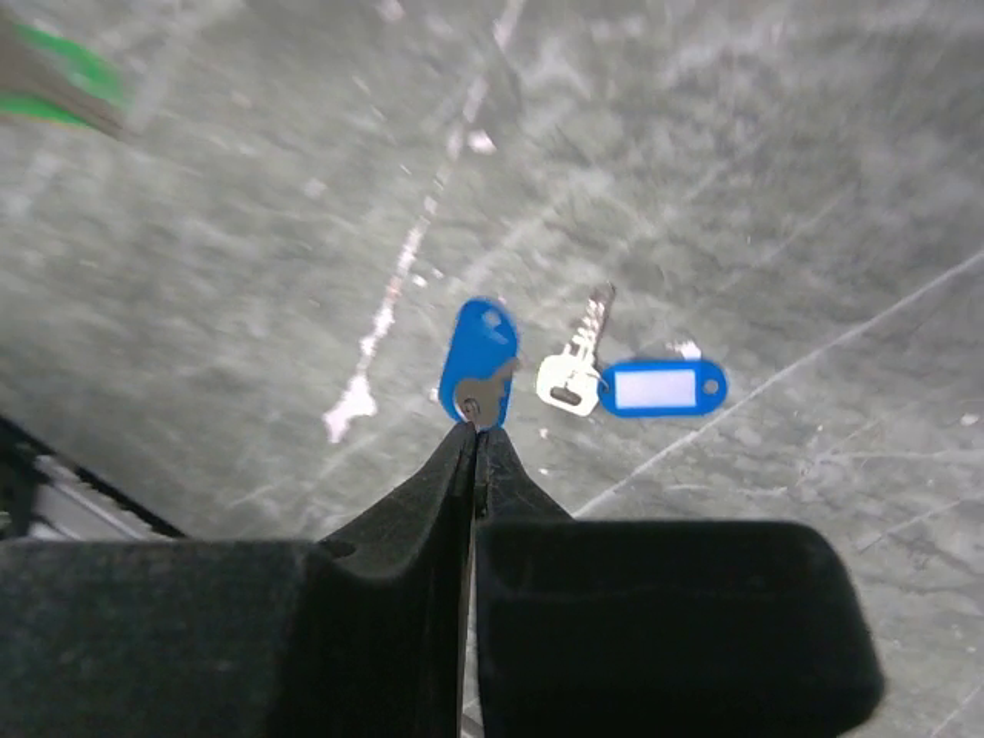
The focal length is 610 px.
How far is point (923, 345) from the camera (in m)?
0.209
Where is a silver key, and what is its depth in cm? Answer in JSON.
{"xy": [569, 375], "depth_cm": 24.4}
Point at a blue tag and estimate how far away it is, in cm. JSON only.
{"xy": [671, 388], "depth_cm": 23.3}
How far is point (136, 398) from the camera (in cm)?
31.1
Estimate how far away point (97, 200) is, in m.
0.283
